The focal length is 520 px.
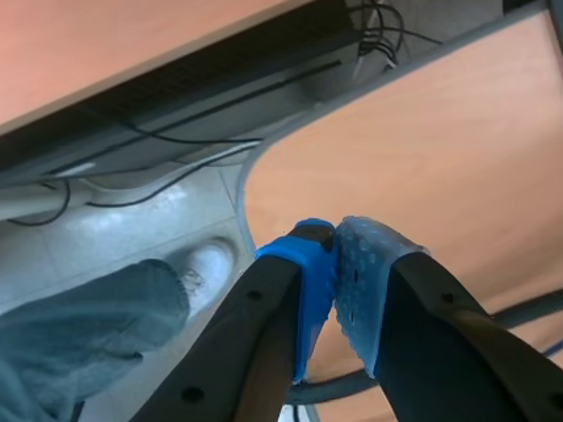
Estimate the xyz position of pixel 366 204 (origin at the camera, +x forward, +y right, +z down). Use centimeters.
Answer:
(36.0, 5.9, -0.5)

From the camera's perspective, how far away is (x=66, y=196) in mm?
1053

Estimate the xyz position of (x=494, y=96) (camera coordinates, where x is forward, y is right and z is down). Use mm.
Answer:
(340, 141, -76)

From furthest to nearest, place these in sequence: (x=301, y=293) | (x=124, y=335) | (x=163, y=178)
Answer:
(x=163, y=178) > (x=124, y=335) > (x=301, y=293)

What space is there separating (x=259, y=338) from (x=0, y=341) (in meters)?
0.771

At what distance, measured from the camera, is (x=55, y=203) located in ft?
3.385

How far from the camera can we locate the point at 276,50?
52.8 cm

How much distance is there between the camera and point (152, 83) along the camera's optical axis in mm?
542

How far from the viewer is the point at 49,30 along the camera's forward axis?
39.0 cm

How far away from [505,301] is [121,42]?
33.4cm

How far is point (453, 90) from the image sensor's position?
34.3cm

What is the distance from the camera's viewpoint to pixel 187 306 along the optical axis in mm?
1039

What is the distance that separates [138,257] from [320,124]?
35.56 inches

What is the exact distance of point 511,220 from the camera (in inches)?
13.70

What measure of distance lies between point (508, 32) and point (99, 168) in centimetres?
62.0

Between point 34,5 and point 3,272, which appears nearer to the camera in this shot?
point 34,5

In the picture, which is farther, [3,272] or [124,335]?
[3,272]

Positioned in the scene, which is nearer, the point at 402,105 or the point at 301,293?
the point at 301,293

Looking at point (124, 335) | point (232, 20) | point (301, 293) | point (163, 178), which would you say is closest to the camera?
point (301, 293)

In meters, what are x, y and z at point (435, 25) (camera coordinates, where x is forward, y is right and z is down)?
(1.054, 0.314, -0.379)

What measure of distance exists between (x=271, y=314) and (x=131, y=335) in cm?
87.8

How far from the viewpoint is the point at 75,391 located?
2.610 feet

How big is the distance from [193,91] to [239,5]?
0.187 metres
